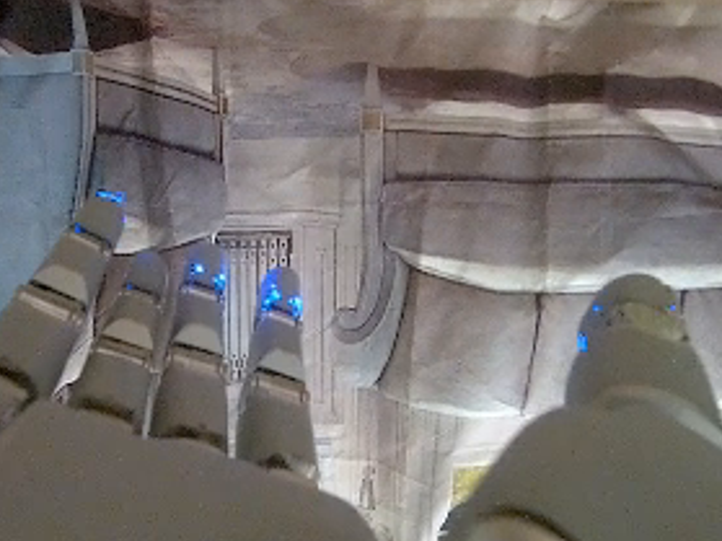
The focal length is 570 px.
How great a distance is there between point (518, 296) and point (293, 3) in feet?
1.33

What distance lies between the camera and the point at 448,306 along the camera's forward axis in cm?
71.2

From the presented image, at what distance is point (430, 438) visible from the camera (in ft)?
2.43

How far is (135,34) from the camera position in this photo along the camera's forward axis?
25.51 inches

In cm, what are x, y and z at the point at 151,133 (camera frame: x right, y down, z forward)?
(-25.2, -15.2, 66.1)

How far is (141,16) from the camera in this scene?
0.65 meters

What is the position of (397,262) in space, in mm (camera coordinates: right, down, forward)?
(38, -8, 715)

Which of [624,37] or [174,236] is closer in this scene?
[174,236]

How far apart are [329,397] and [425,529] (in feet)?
0.66

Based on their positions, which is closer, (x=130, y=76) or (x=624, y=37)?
(x=130, y=76)

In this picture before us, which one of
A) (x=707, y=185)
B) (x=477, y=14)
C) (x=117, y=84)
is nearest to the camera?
(x=117, y=84)

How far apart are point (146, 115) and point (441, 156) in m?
0.35

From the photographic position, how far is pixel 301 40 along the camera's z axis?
674mm

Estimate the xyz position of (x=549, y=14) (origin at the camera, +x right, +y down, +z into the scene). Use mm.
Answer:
(209, -273, 738)

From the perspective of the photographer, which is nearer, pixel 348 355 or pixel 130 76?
pixel 130 76

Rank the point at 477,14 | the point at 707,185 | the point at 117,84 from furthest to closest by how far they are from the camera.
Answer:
the point at 707,185 → the point at 477,14 → the point at 117,84

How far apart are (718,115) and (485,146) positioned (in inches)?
11.74

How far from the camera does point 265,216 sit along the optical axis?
71.7cm

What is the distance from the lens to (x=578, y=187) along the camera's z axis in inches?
29.02

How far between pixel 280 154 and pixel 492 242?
26.8cm

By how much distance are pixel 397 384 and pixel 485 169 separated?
0.26 meters

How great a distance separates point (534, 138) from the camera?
0.73m

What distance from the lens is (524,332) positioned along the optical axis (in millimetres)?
722
